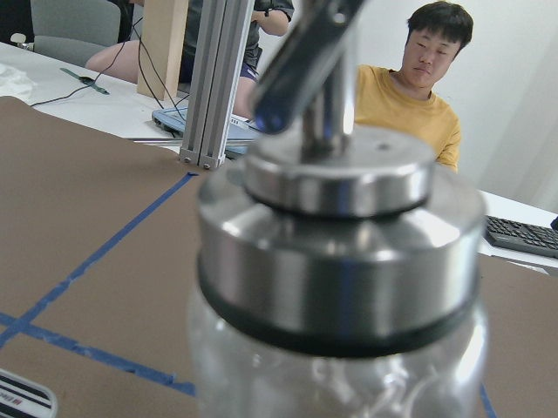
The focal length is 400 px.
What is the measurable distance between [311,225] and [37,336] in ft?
0.76

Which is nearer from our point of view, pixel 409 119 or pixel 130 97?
pixel 130 97

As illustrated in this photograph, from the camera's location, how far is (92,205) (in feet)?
1.59

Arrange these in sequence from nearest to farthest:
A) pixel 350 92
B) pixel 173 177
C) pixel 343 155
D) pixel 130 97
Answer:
pixel 350 92
pixel 343 155
pixel 173 177
pixel 130 97

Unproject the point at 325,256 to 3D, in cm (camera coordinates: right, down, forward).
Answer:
(2.7, 2.8, 23.5)

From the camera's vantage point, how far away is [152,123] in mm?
1072

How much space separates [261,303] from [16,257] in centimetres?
27.1

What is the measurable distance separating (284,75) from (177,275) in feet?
0.90

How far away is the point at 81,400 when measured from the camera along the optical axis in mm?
275

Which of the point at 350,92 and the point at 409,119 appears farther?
the point at 409,119

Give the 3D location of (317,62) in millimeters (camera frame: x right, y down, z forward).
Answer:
(19, -74, 205)

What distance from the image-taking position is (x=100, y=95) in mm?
1171

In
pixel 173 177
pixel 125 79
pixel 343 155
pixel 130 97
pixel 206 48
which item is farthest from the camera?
pixel 125 79

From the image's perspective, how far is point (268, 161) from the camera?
0.27 meters

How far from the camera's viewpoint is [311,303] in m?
0.24

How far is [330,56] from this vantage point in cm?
20.7

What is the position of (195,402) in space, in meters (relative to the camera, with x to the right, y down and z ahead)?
(-0.062, 0.143, 0.295)

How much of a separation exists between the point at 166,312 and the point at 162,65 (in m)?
1.05

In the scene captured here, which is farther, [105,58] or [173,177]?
[105,58]

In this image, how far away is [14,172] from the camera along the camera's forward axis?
50.6 cm

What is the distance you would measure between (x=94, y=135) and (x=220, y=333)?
51.7 cm

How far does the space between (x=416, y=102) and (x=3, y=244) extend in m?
1.36

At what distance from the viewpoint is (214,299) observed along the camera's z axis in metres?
0.28
